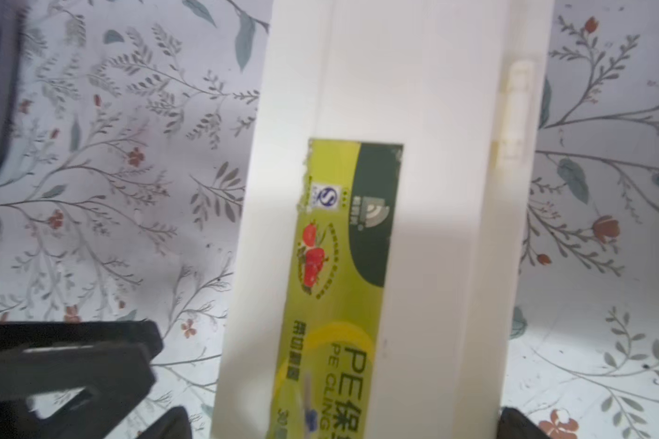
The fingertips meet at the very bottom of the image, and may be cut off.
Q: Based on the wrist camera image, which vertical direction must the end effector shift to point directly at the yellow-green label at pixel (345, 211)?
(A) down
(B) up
B
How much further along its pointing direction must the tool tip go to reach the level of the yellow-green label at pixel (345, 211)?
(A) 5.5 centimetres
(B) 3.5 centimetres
B
